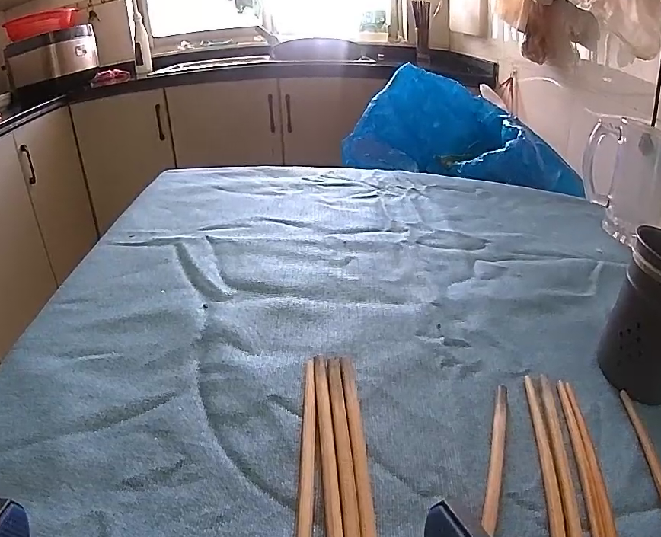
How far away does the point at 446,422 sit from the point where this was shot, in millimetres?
251 millimetres
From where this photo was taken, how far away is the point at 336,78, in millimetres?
1429 millimetres
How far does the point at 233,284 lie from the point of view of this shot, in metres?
0.363 metres
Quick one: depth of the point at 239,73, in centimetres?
140.3 centimetres
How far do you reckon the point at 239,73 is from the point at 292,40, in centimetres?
28.6 centimetres
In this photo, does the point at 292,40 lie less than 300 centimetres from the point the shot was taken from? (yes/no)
yes
